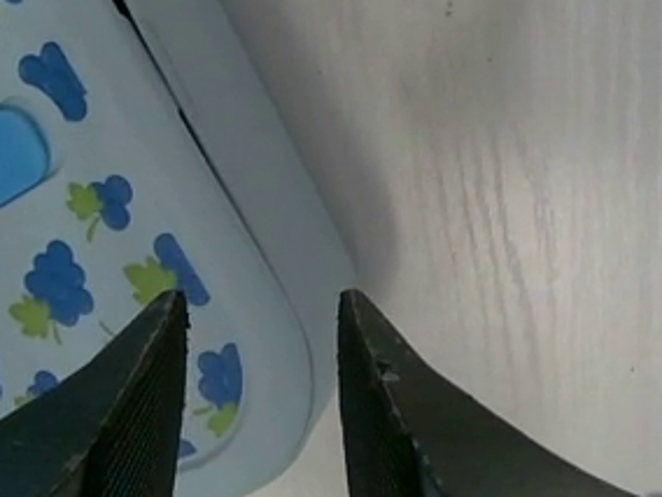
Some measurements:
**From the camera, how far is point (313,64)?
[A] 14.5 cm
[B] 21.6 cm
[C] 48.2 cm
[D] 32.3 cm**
[B] 21.6 cm

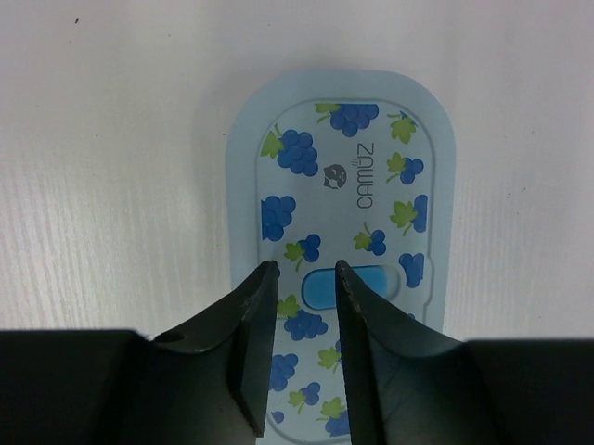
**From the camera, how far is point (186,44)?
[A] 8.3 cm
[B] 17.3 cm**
[B] 17.3 cm

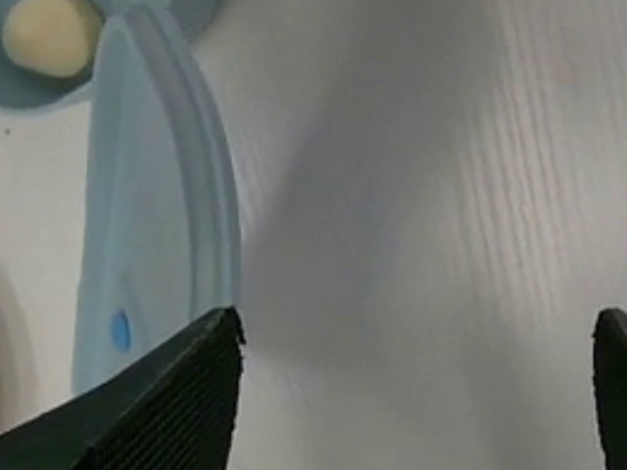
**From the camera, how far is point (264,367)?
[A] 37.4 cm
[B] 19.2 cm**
[A] 37.4 cm

